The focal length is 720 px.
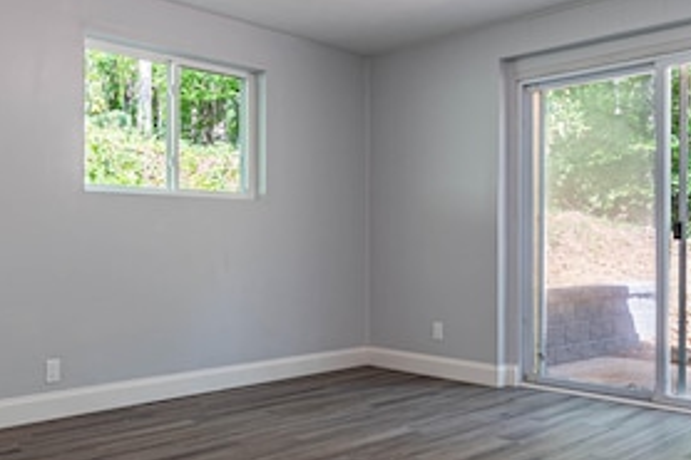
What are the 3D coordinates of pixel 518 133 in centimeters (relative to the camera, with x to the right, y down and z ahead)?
(126, -70, 526)

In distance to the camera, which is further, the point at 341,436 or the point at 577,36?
the point at 577,36

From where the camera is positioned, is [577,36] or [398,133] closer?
[577,36]

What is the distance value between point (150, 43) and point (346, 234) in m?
2.18

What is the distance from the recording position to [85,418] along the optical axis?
414cm

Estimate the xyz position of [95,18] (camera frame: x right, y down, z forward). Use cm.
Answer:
(-152, -128, 442)

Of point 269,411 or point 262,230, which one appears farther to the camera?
point 262,230

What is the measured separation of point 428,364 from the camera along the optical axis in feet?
18.4

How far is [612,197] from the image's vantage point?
476 centimetres

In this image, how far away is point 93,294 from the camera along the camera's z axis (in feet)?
14.3

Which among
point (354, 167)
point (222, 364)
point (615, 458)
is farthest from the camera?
point (354, 167)

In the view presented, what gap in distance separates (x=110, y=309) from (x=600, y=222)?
3.24m

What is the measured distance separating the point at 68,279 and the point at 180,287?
2.53ft

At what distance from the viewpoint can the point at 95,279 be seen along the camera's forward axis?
14.4 feet

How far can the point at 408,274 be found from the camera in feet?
19.1

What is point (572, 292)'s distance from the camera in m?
5.03

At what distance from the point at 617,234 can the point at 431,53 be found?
6.71 ft

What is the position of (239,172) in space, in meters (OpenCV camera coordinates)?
(-0.78, -0.42, 5.33)

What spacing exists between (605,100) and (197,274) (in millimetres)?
2999

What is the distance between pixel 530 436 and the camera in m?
3.76

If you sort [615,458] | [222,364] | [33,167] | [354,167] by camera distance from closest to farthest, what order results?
1. [615,458]
2. [33,167]
3. [222,364]
4. [354,167]

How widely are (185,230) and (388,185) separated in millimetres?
1853

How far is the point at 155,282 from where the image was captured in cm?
468
